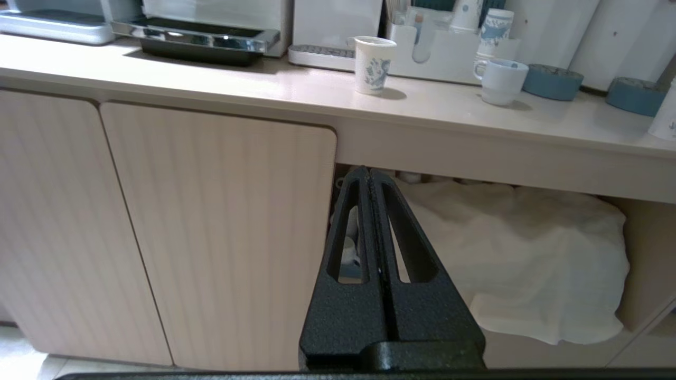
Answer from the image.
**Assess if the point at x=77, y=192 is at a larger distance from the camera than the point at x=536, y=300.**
no

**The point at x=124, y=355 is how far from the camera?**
approx. 100.5 cm

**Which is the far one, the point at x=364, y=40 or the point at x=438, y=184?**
the point at x=438, y=184

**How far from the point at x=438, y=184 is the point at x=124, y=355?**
approx. 102.6 cm

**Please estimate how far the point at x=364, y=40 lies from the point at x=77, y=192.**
approx. 62.6 cm

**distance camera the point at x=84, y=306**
approx. 88.2 cm

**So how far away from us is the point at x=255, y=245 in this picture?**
approx. 73.0 cm

